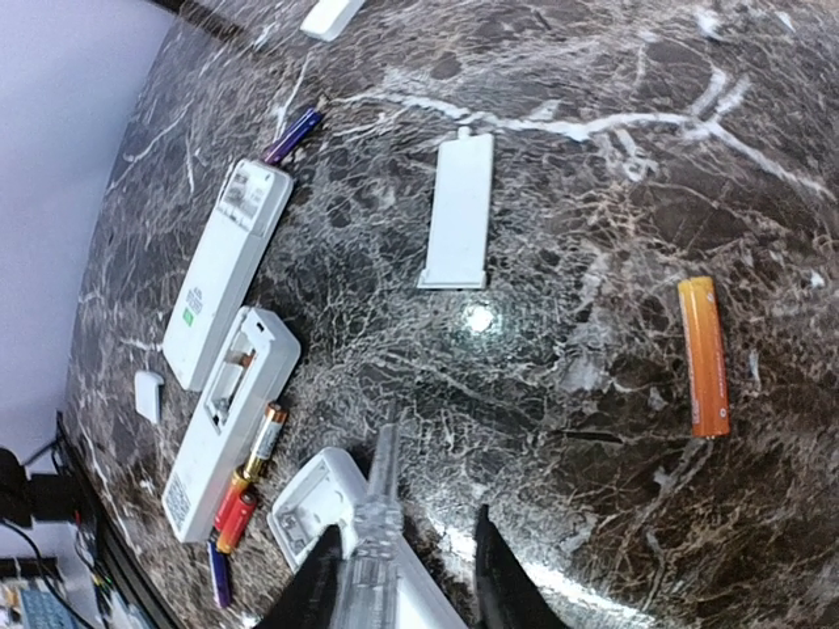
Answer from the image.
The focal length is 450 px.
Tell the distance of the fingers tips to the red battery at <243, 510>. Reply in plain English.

The distance from the fingertips to the red battery at <243, 510> is 14.7 cm.

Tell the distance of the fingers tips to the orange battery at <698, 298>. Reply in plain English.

The distance from the fingertips to the orange battery at <698, 298> is 9.6 cm.

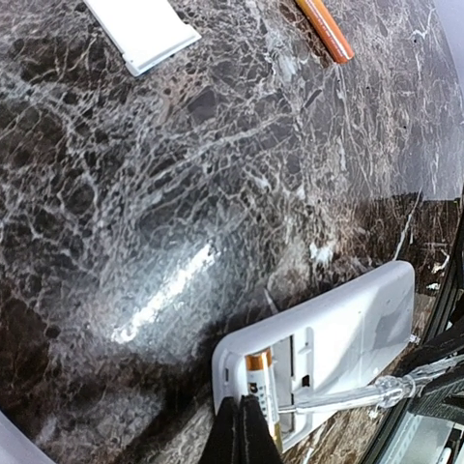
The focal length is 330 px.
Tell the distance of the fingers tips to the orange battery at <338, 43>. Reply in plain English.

The distance from the fingertips to the orange battery at <338, 43> is 15.6 cm.

